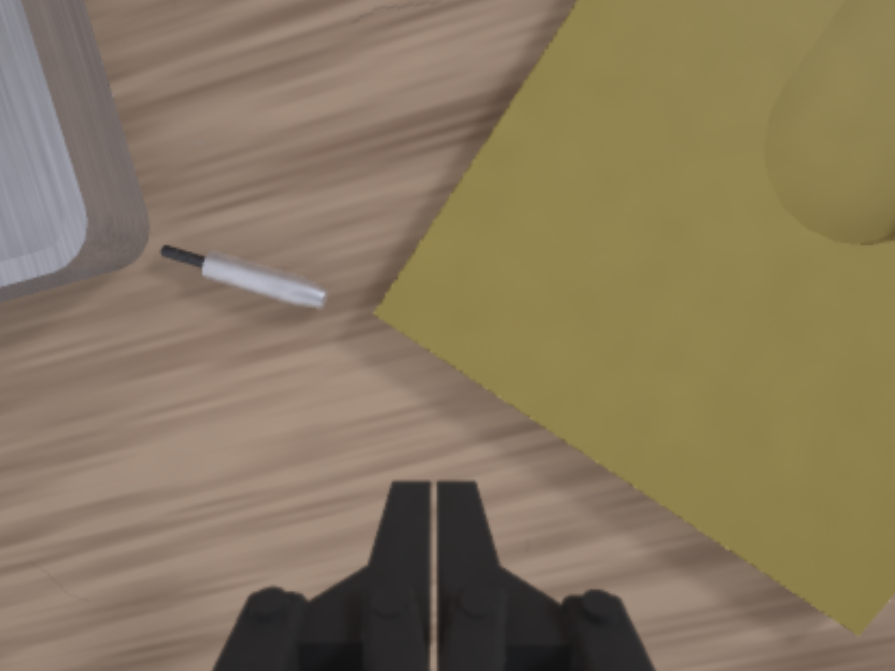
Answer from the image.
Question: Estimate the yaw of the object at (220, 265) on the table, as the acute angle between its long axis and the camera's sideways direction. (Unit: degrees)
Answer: 17°

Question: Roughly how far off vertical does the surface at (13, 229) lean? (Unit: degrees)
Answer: 90°

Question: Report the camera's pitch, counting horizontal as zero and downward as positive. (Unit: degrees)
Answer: 82°

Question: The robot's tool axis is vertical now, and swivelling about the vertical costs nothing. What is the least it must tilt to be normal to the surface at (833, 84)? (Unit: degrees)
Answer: 0°

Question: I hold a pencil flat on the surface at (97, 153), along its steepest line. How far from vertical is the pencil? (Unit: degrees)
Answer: 0°

